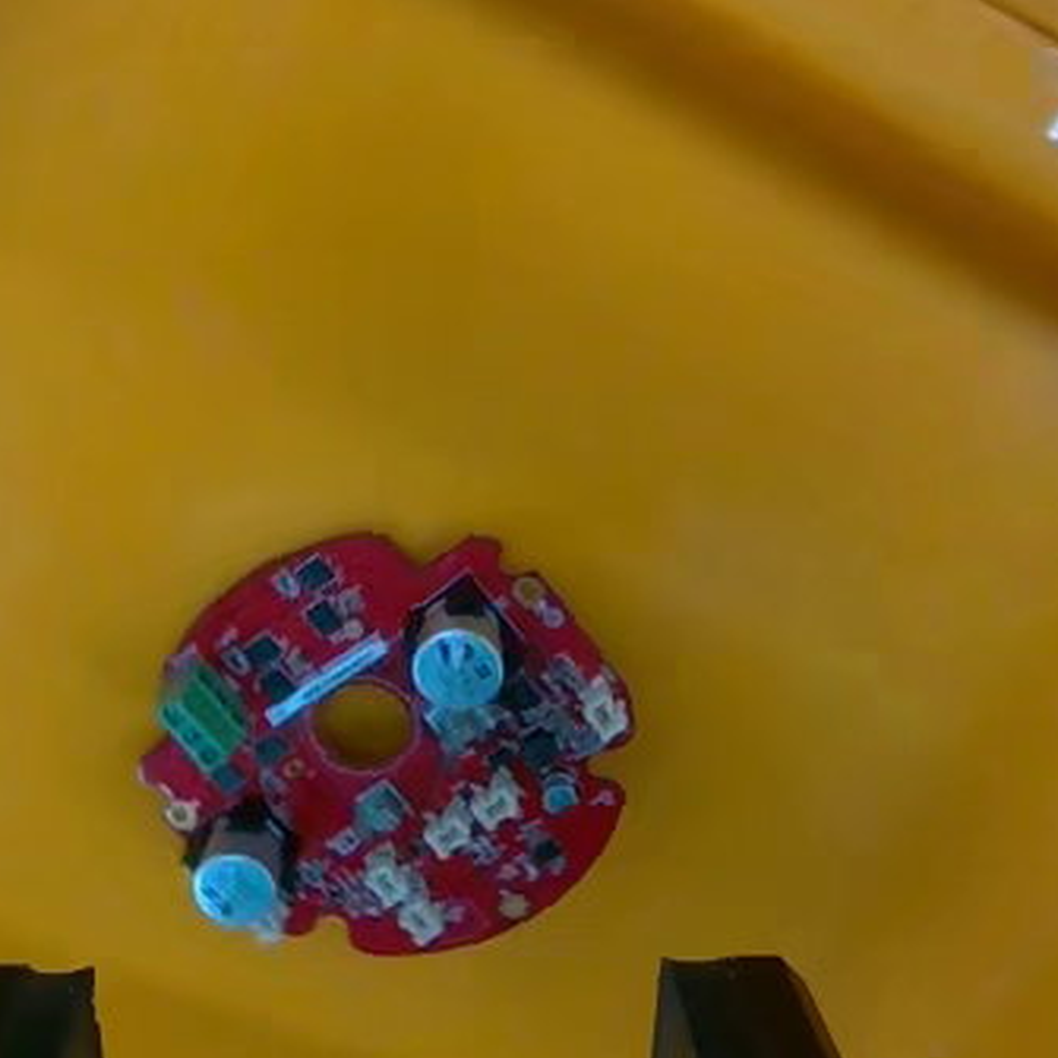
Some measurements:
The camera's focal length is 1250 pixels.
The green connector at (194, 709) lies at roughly 0.231 m from the camera.
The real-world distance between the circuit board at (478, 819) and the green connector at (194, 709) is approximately 0.060 m.
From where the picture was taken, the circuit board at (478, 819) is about 0.242 m away.
